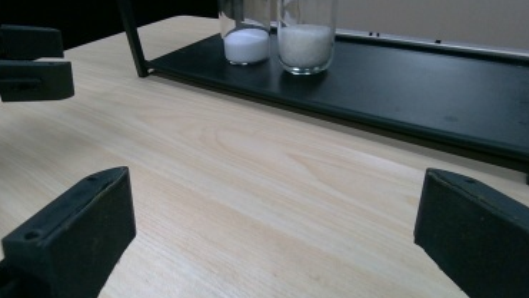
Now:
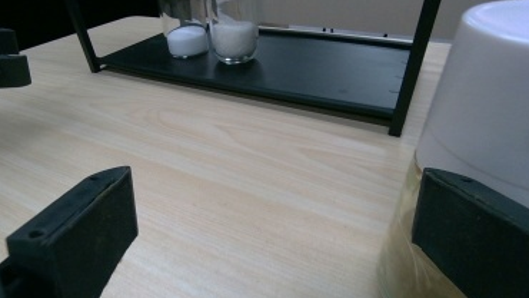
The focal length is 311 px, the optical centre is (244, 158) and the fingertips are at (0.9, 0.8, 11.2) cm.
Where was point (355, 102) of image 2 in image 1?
[473, 135]
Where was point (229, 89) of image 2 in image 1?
[299, 107]
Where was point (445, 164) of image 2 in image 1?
out of view
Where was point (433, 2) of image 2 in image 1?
out of view
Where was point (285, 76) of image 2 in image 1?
[369, 94]
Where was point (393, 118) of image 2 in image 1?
out of view
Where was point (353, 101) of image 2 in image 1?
[470, 133]
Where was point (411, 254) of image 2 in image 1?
out of view
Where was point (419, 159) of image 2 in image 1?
out of view
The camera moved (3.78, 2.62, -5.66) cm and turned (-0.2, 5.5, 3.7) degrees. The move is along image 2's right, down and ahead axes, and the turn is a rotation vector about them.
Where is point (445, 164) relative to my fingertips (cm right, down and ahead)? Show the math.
In image 1: out of view, so can't triangulate
Estimated depth ≈ 8.8 cm
Right of the camera = (x − centre x) × depth ÷ focal length = (445 − 244) × 8.8 ÷ 311 = 5.7 cm
Down from the camera = (y − centre y) × depth ÷ focal length = (164 − 158) × 8.8 ÷ 311 = 0.2 cm
Offset = (right, down, depth) − fingertips = (5.7, 0.2, 8.8) − (0.9, 0.8, 11.2) = (4.8, -0.6, -2.4) cm
Would closing now pinch that exact spot? maybe
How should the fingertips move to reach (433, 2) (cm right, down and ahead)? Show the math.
In image 1: out of view, so can't triangulate
Estimated depth ≈ 20.3 cm
Right of the camera ≈ 12.5 cm
Down from the camera ≈ -10.3 cm
Offset = (right, down, depth) − fingertips = (12.5, -10.3, 20.3) − (0.9, 0.8, 11.2) = (11.6, -11.1, 9.1) cm
Would closing now pinch that exact spot? no
